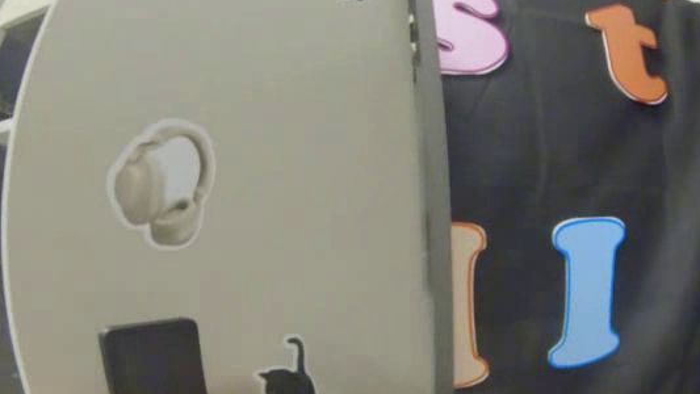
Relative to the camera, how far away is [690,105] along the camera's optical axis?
70.2 cm

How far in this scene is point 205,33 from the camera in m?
0.16

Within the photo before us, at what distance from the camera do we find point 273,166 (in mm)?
184

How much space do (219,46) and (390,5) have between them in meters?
0.18

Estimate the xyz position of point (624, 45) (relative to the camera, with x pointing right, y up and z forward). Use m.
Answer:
(0.579, 0.403, 0.724)

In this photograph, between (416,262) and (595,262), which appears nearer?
(416,262)

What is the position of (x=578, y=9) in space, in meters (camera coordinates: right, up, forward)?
(0.475, 0.484, 0.737)

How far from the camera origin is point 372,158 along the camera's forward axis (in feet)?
0.82

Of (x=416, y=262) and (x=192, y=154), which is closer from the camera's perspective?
(x=192, y=154)

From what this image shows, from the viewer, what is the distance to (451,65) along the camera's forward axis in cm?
70.3

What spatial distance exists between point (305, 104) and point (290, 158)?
0.114 feet

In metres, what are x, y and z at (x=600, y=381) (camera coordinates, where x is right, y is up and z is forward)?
(0.496, -0.404, 0.648)

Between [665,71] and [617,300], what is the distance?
0.59 m

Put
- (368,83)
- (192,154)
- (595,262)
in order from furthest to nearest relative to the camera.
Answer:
1. (595,262)
2. (368,83)
3. (192,154)

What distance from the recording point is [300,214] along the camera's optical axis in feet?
0.64

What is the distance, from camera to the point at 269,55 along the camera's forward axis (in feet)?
0.62

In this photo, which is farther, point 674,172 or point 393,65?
point 674,172

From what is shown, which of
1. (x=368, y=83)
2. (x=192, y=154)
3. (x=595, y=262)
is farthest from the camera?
(x=595, y=262)

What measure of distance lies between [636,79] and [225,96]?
882mm

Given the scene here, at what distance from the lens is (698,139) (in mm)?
692

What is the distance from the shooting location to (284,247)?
182 millimetres

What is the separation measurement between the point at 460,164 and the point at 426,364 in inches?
18.84

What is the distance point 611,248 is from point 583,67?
16.23 inches
